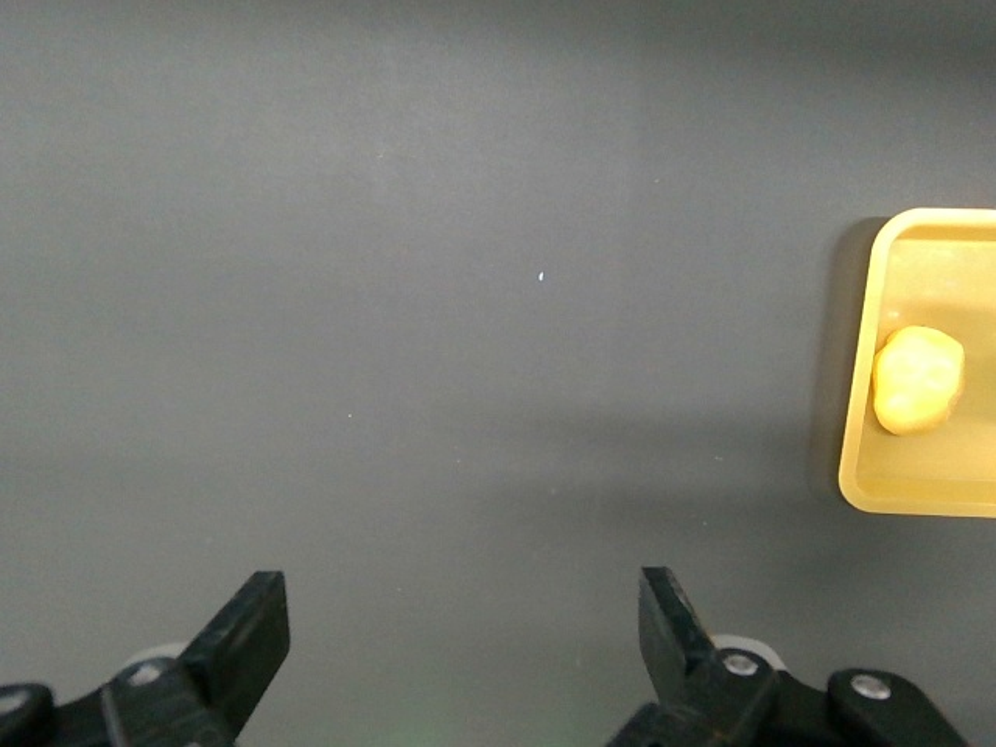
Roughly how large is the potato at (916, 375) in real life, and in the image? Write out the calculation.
True span ≈ 8.7 cm
Opposite edges: (912, 433), (921, 327)
Span in the image = √((921 - 912)² + (433 - 327)²) = 106 px
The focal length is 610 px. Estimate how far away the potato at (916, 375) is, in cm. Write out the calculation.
Distance = focal length · true span / span in the image = 610 · 8.7 / 106 = 50.1 cm
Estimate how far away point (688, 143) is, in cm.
50.7
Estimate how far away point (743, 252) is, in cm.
52.3
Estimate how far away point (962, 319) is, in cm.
52.4
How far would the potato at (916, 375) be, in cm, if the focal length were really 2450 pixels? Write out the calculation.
Distance = focal length · true span / span in the image = 2450 · 8.7 / 106 = 201.1 cm
